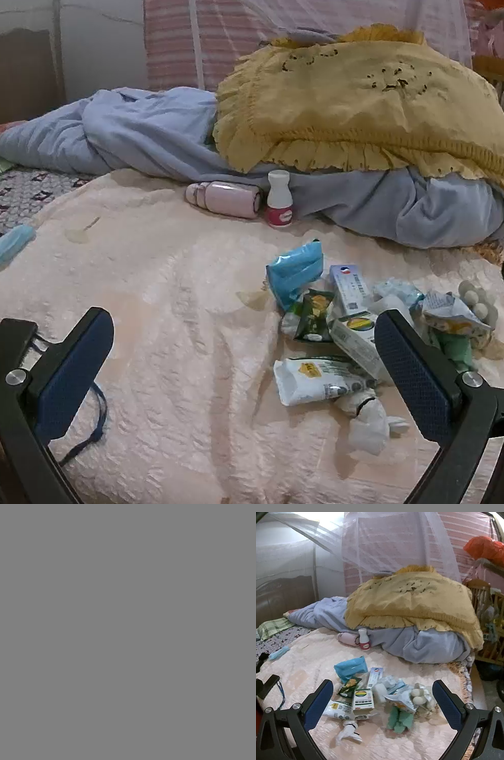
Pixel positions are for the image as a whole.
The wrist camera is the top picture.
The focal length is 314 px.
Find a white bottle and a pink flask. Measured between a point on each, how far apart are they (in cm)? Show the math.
White bottle: at (279, 199), depth ≈ 59.7 cm
Pink flask: at (224, 199), depth ≈ 63.8 cm
Offset across the image ≈ 11.1 cm
Depth offset = 63.8 − 59.7 = 4.1 cm
Total distance = √(offset across the image² + depth offset²) = √(11.1² + 4.1²) = 11.8 cm
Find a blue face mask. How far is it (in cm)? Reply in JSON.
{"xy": [0, 248], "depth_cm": 48.9}
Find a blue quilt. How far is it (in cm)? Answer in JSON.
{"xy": [147, 139], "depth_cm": 73.6}
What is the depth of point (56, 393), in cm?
6.5
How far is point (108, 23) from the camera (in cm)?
148.2
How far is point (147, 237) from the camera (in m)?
0.580
